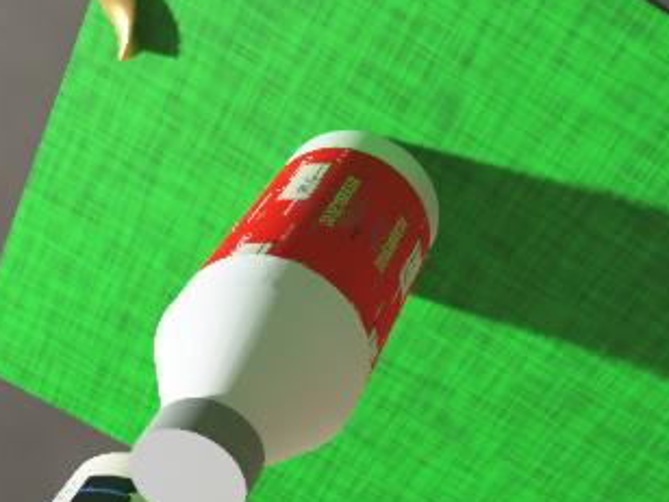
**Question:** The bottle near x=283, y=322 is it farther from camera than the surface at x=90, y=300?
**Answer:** No

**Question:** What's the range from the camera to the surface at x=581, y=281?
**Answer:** Estimated at 39.6 centimetres.

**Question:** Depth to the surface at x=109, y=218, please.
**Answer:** 44.3 centimetres from the camera.

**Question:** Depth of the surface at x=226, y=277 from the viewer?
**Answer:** I'd say 31.1 centimetres.

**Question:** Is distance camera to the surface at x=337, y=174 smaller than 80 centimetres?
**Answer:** Yes

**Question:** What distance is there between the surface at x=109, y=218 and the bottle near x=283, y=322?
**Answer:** Close to 16.1 centimetres.

